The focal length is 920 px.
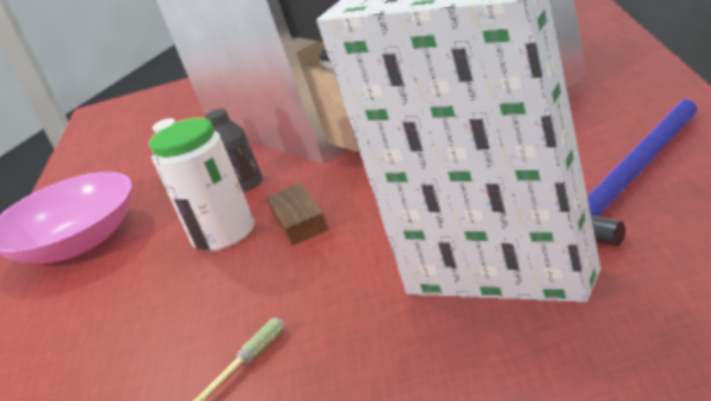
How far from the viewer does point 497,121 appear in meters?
0.80

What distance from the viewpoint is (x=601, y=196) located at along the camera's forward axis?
97.9 centimetres

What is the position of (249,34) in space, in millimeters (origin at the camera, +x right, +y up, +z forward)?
(-142, 225, 1279)

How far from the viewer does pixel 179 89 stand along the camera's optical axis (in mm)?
1768

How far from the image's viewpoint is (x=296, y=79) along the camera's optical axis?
125.1cm

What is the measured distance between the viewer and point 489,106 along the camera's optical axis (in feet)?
2.61

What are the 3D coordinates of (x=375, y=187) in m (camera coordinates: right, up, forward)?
(0.020, 0.013, 0.907)

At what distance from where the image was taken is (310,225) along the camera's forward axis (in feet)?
3.70

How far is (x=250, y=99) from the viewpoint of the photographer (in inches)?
54.18

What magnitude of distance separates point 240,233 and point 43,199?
1.176 feet

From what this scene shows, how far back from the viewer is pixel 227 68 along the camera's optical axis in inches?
54.44

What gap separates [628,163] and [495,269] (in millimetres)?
239

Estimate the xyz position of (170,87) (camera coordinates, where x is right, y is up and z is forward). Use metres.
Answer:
(-0.341, 0.212, 1.790)

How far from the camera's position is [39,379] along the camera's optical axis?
104.0cm
